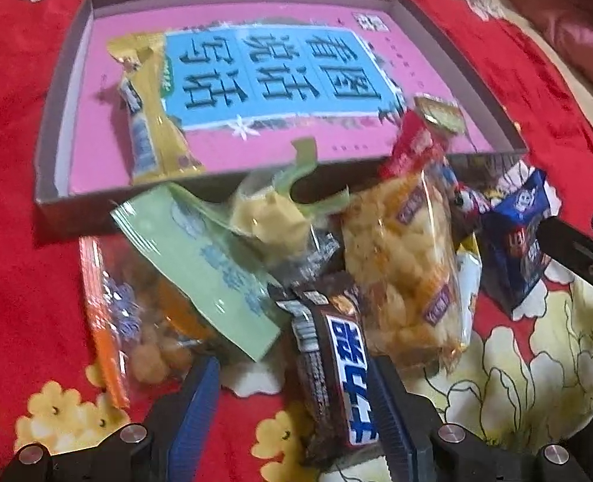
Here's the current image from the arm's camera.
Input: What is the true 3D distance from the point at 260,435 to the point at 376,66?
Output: My estimate is 27.1 cm.
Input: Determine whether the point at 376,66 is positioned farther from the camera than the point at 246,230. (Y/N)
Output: Y
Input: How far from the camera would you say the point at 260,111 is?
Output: Close to 21.6 cm.
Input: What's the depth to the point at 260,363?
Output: The camera is 15.1 cm from the point at 260,363.
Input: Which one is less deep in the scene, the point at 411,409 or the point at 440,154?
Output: The point at 411,409, I think.
